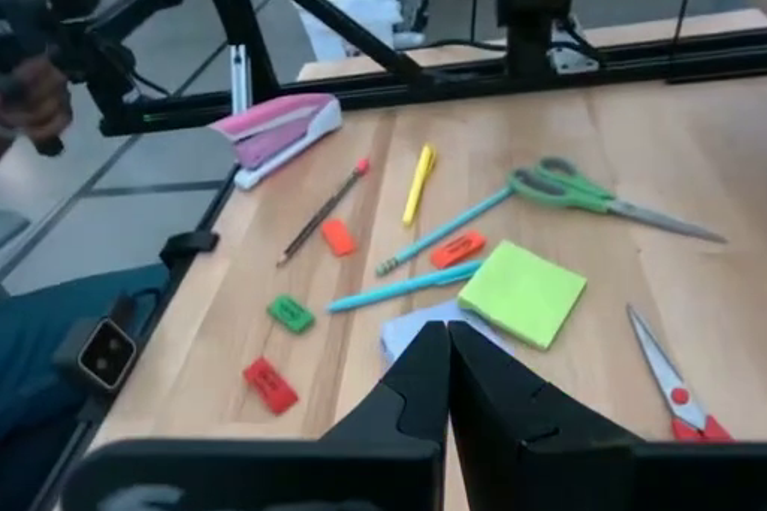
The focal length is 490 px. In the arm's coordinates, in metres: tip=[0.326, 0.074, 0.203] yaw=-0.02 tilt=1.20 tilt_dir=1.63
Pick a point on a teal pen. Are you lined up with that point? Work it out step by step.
Teal pen: pixel (456, 274)
Spot straight below the gripper: below the image
Offset right in the image ≈ 0.000 m
Offset up in the image ≈ 0.226 m
Image right, in the arm's axes = (cos(yaw), sin(yaw)) = (cos(-0.02), sin(-0.02)) = (1.000, -0.020)
Image up, in the arm's axes = (-sin(yaw), cos(yaw)) = (0.020, 1.000)
Move = offset right × image right + offset up × image up = 0.000 × (1.000, -0.020) + 0.226 × (0.020, 1.000) = (0.005, 0.226) m
New position = tip + move = (0.326, 0.074) + (0.005, 0.226) = (0.331, 0.300) m
Distance to move = √(0.005² + 0.226²) = 0.226 m
Lined up (within 0.02 m)? 0.226 ≥ 0.02, so no
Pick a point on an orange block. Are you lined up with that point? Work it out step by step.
Orange block: pixel (340, 239)
Spot straight below the gripper: below the image
Offset right in the image ≈ -0.106 m
Offset up in the image ≈ 0.288 m
Image right, in the arm's axes = (cos(yaw), sin(yaw)) = (cos(-0.02), sin(-0.02)) = (1.000, -0.020)
Image up, in the arm's axes = (-sin(yaw), cos(yaw)) = (0.020, 1.000)
Move = offset right × image right + offset up × image up = -0.106 × (1.000, -0.020) + 0.288 × (0.020, 1.000) = (-0.100, 0.290) m
New position = tip + move = (0.326, 0.074) + (-0.100, 0.290) = (0.226, 0.364) m
Distance to move = √((-0.100)² + 0.290²) = 0.307 m
Lined up (within 0.02 m)? 0.307 ≥ 0.02, so no
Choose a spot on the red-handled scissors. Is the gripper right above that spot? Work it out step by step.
Red-handled scissors: pixel (698, 428)
Spot straight below the gripper: below the image
Offset right in the image ≈ 0.133 m
Offset up in the image ≈ 0.078 m
Image right, in the arm's axes = (cos(yaw), sin(yaw)) = (cos(-0.02), sin(-0.02)) = (1.000, -0.020)
Image up, in the arm's axes = (-sin(yaw), cos(yaw)) = (0.020, 1.000)
Move = offset right × image right + offset up × image up = 0.133 × (1.000, -0.020) + 0.078 × (0.020, 1.000) = (0.135, 0.075) m
New position = tip + move = (0.326, 0.074) + (0.135, 0.075) = (0.461, 0.149) m
Distance to move = √(0.135² + 0.075²) = 0.154 m
Lined up (within 0.02 m)? 0.154 ≥ 0.02, so no
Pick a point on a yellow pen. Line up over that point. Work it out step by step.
Yellow pen: pixel (426, 162)
Spot straight below the gripper: below the image
Offset right in the image ≈ -0.017 m
Offset up in the image ≈ 0.394 m
Image right, in the arm's axes = (cos(yaw), sin(yaw)) = (cos(-0.02), sin(-0.02)) = (1.000, -0.020)
Image up, in the arm's axes = (-sin(yaw), cos(yaw)) = (0.020, 1.000)
Move = offset right × image right + offset up × image up = -0.017 × (1.000, -0.020) + 0.394 × (0.020, 1.000) = (-0.009, 0.394) m
New position = tip + move = (0.326, 0.074) + (-0.009, 0.394) = (0.317, 0.468) m
Distance to move = √((-0.009)² + 0.394²) = 0.394 m
Lined up already (within 0.02 m)? 0.394 ≥ 0.02, so no
